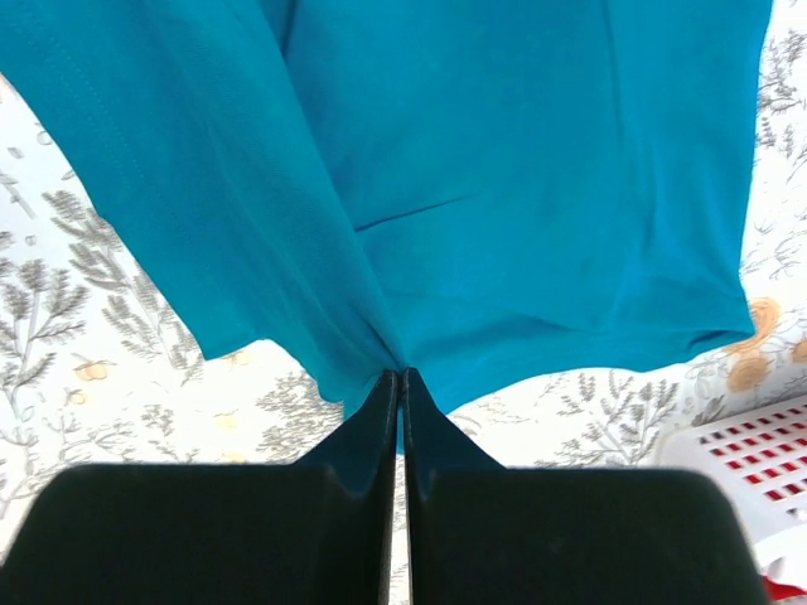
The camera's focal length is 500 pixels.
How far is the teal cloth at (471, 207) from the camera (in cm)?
23.0
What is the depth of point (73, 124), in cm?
18.0
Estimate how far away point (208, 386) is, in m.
0.254
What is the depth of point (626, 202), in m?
0.237
